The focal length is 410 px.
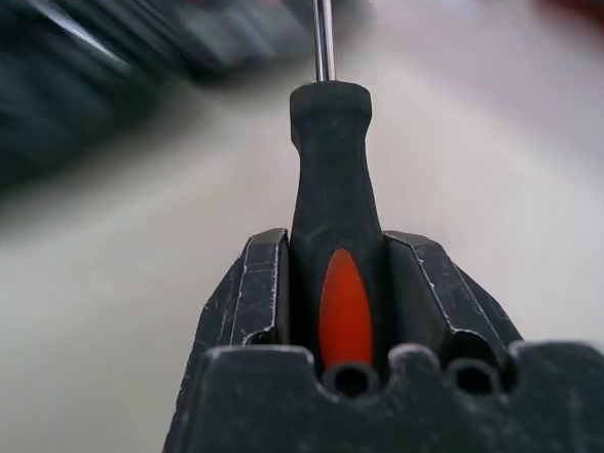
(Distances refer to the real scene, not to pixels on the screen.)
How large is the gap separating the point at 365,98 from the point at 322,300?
5.8cm

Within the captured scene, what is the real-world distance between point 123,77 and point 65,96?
2.9 centimetres

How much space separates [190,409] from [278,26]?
0.23 meters

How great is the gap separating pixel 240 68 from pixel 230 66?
2.5 cm

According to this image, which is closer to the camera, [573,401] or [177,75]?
[573,401]

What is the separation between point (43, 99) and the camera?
192 millimetres

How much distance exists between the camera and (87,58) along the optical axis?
8.23 inches

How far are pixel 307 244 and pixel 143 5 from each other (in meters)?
0.21

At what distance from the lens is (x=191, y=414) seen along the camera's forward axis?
0.06 metres

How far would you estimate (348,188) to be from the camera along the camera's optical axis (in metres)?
0.10

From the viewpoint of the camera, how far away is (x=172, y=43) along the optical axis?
0.722 ft

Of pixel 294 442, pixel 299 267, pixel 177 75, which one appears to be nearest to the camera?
pixel 294 442

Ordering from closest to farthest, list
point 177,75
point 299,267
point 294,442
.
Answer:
point 294,442 < point 299,267 < point 177,75

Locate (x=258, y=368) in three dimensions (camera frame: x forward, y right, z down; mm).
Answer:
(62, -7, 22)

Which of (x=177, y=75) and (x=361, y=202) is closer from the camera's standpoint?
(x=361, y=202)

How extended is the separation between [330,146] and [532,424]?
0.07 m

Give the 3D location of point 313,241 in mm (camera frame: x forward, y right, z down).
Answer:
(93, 3, 3)

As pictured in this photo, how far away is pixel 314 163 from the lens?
10.1 centimetres

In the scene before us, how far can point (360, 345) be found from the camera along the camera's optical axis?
0.251 feet

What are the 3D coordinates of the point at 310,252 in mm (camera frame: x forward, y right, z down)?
(92, 2, 6)

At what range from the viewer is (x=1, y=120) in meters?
0.18

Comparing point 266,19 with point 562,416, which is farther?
point 266,19

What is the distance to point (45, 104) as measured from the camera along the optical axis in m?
0.19
